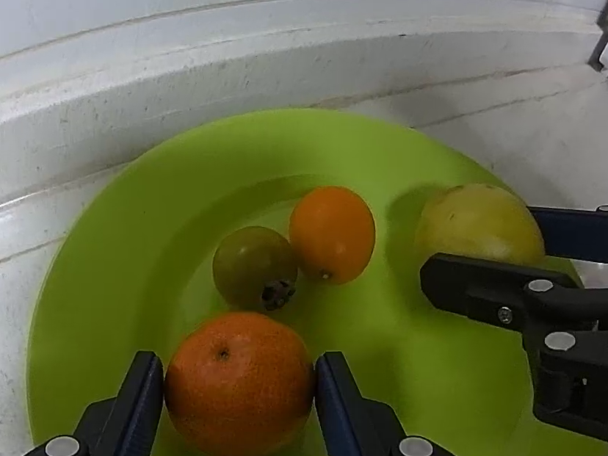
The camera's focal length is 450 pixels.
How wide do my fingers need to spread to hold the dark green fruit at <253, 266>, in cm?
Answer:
approx. 3 cm
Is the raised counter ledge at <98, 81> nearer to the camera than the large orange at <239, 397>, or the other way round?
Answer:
the large orange
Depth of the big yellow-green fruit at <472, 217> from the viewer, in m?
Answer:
approx. 0.13 m
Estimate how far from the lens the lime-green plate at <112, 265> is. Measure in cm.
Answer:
approx. 15 cm
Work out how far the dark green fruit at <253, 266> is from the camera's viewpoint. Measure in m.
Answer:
approx. 0.14 m
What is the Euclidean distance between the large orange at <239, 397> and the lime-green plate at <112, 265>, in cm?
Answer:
approx. 7 cm
